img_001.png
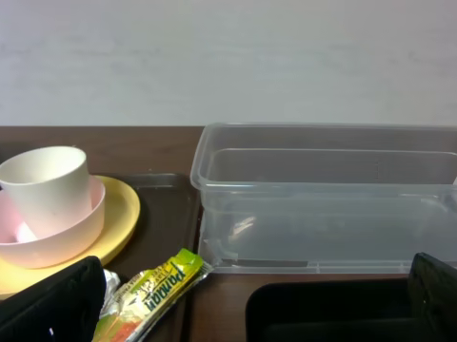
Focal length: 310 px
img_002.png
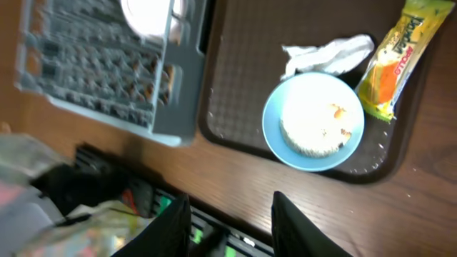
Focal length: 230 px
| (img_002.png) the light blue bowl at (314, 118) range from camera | 319 millimetres. |
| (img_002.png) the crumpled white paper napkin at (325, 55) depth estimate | 304 millimetres. |
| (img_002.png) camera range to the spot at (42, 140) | 710 millimetres. |
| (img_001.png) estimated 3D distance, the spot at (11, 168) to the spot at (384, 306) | 359 millimetres. |
